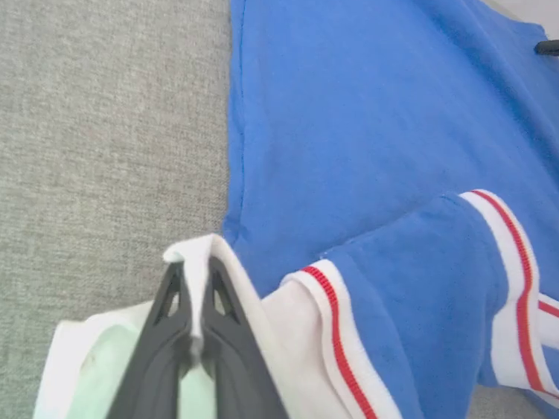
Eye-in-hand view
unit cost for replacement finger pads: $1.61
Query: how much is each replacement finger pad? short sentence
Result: Each replacement finger pad costs $1.61.
Query: How do the point at (134, 198) and the point at (135, 414) compare, which is closer to the camera?
Result: the point at (135, 414)
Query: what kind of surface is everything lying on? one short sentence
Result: It's a grey woven fabric surface.
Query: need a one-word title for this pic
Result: Clothing
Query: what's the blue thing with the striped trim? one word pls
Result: Garment
